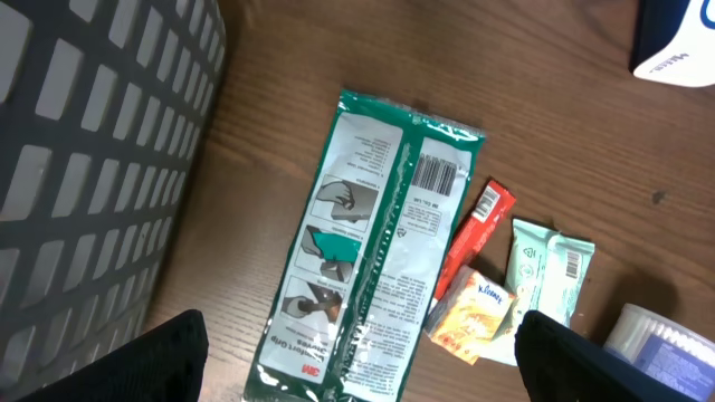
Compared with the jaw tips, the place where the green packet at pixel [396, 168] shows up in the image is higher.
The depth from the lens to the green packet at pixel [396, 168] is 33 centimeters.
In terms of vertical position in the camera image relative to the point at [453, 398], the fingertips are further up.
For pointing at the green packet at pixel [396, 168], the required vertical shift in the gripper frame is down.
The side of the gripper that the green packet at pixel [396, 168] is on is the right.
